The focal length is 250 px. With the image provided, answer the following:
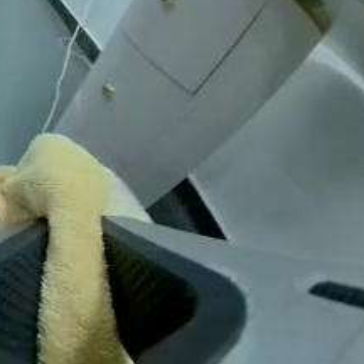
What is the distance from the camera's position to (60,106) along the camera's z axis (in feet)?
2.876

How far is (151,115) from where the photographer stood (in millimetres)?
490

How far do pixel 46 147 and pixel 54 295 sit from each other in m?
0.065

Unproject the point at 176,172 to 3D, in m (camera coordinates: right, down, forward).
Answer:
(-0.014, -0.022, 0.659)

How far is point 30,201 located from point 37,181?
0.011 meters

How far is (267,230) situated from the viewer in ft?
3.014

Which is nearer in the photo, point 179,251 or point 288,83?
point 179,251

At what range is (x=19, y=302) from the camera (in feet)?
0.281

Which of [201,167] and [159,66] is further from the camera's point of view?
[201,167]

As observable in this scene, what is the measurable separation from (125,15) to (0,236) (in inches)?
20.42

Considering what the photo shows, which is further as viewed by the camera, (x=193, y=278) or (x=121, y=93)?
(x=121, y=93)

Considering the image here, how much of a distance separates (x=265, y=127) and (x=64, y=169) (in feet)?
2.793

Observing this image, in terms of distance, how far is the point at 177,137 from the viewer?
52.6 centimetres

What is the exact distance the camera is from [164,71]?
0.438 m

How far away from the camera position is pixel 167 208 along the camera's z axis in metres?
0.996

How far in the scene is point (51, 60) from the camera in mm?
1013

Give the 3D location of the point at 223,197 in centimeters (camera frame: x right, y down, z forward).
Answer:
(14.3, 5.7, 97.9)
